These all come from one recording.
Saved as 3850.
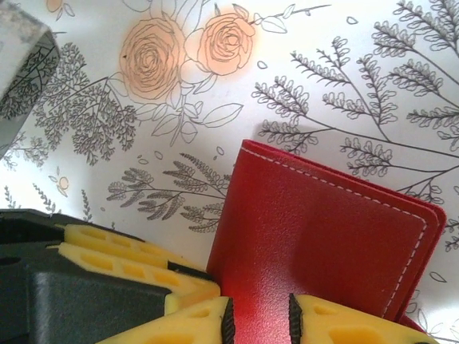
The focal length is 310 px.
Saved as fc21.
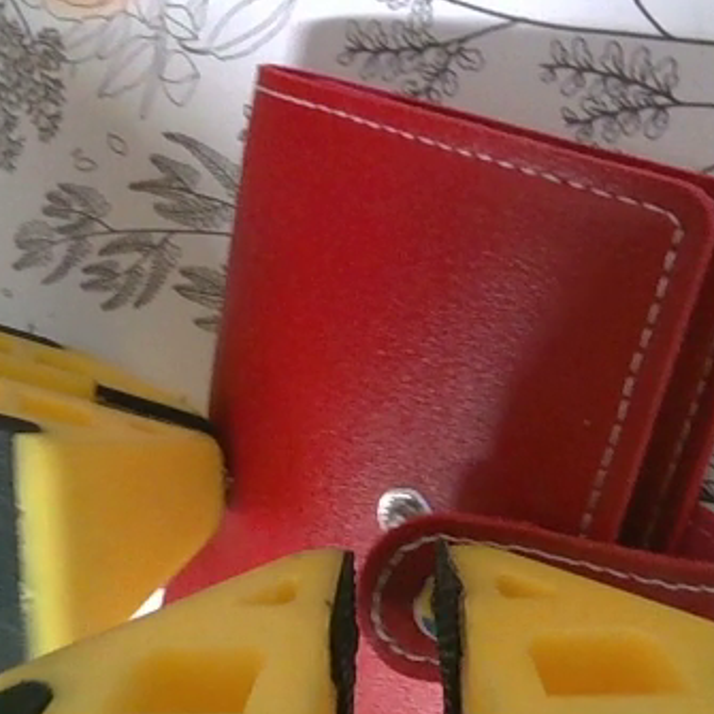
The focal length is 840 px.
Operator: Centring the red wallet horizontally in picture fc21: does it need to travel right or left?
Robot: left
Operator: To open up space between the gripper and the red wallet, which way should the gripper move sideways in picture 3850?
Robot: left
